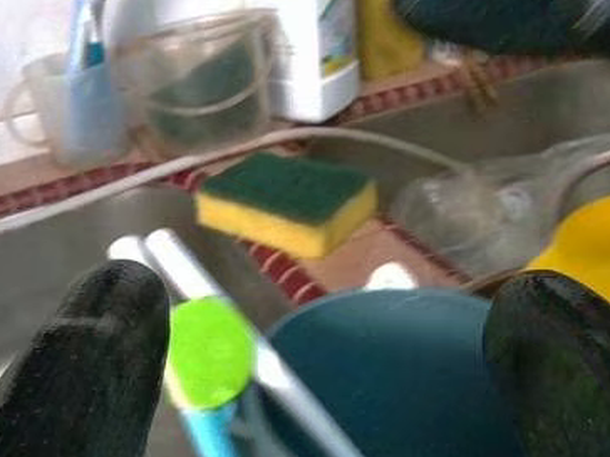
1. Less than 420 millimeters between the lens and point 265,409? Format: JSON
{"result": true}
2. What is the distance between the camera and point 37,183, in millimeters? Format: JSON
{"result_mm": 525}
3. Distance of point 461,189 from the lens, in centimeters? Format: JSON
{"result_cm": 61.9}
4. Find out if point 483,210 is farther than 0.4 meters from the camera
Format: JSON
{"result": true}
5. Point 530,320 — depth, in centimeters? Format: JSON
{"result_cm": 9.2}
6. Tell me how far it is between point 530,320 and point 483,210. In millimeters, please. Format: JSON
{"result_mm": 534}
